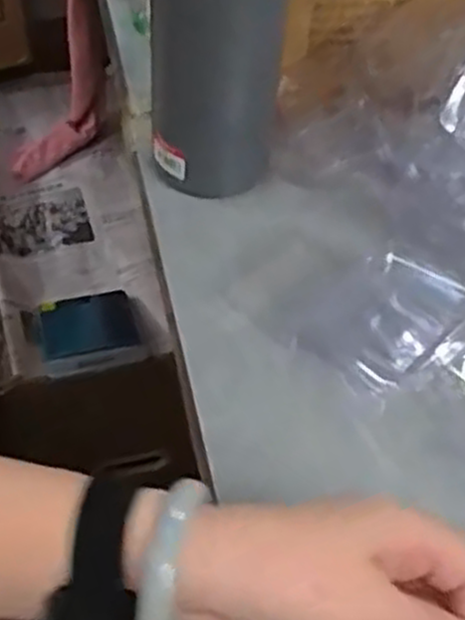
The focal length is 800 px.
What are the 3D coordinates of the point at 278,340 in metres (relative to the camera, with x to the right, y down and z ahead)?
(0.026, 0.017, 0.476)

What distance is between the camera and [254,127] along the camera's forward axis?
510 millimetres

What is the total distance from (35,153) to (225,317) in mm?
703

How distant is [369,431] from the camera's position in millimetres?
449

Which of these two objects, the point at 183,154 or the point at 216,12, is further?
the point at 183,154

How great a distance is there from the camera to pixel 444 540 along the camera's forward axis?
0.335 m

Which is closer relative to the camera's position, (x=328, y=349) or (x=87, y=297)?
(x=328, y=349)

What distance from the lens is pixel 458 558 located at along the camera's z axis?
33.7 cm

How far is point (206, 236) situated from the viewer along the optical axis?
0.527 m

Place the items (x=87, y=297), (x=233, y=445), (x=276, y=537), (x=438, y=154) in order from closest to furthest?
(x=276, y=537), (x=233, y=445), (x=438, y=154), (x=87, y=297)

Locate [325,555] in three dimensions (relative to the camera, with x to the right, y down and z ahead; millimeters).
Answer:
(32, 87, 309)

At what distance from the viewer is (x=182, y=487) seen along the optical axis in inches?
12.76

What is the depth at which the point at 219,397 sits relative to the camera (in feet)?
1.474

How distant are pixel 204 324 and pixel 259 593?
197 millimetres

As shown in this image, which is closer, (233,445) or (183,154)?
(233,445)

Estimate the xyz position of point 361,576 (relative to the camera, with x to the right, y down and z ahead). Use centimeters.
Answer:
(4.5, 9.4, 30.8)

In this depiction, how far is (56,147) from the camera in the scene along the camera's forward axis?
1105 millimetres

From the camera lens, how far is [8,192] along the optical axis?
1044mm

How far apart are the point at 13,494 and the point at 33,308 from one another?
62.1 cm

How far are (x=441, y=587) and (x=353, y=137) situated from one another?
295 millimetres

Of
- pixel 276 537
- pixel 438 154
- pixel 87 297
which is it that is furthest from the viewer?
pixel 87 297

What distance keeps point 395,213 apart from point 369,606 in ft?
0.904

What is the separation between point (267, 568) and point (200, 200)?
299 millimetres
